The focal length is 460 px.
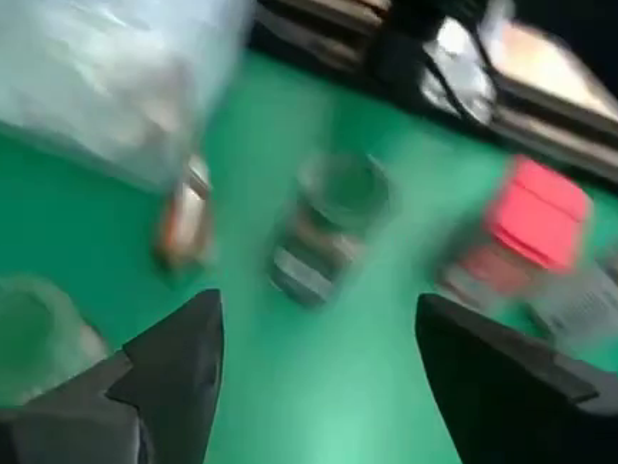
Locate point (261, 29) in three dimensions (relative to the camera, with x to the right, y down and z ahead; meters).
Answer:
(-0.040, -0.171, 0.389)

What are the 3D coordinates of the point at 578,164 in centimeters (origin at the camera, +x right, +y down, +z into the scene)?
(22.2, -5.5, 39.6)

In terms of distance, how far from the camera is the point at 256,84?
0.39 m

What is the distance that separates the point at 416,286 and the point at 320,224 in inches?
5.05

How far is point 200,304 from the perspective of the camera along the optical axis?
0.10 metres

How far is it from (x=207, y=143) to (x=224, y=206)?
5.6 cm

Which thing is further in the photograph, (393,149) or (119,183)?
(393,149)

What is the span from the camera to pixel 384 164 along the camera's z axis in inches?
14.65

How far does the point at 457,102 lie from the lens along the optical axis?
394 mm

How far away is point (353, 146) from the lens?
1.228 ft

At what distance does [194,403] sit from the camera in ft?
0.27

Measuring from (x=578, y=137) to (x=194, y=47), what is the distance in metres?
0.34

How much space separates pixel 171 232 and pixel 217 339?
0.538ft

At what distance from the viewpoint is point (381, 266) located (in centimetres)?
32.7

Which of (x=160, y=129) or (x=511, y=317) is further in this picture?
(x=511, y=317)

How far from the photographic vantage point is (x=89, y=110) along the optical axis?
0.26 m

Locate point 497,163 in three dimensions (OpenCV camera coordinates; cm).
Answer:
(15.6, -5.7, 39.6)

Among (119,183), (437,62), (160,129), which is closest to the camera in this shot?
(160,129)

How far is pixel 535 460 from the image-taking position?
67 mm

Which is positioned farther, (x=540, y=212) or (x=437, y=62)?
(x=437, y=62)

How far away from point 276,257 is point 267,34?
21.0 centimetres

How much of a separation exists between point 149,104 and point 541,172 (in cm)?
22.9

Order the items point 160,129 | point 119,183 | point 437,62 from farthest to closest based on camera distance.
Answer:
point 437,62 > point 119,183 > point 160,129
